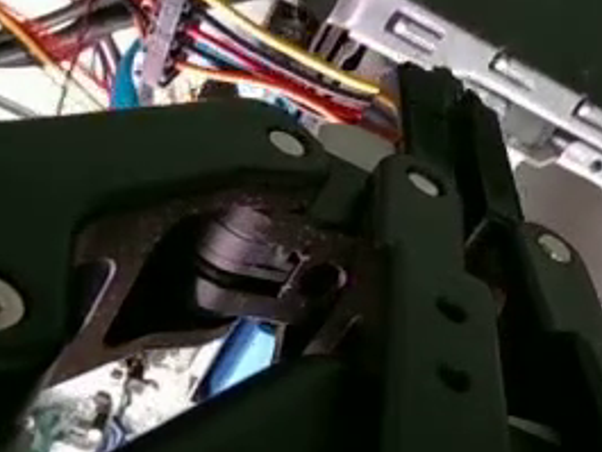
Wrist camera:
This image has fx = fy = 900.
**What is the distance between the camera and the point at (128, 28)?
[A] 75.1 centimetres [B] 32.2 centimetres [C] 49.2 centimetres [D] 21.1 centimetres**
[B]

**Please report the distance between the lens and the point at (362, 321).
[A] 18.6 centimetres [B] 35.5 centimetres [C] 9.8 centimetres**
[C]

**distance camera the point at (419, 151)
[A] 13.6 centimetres [B] 30.9 centimetres [C] 20.5 centimetres**
[A]

**In this photo, does the point at (85, 269) lie less than 20 centimetres from the point the shot was taken from?
[A] No [B] Yes**
[B]

**Tell me if the point at (594, 341) is farther away than the point at (462, 96).
[A] Yes [B] No**
[B]

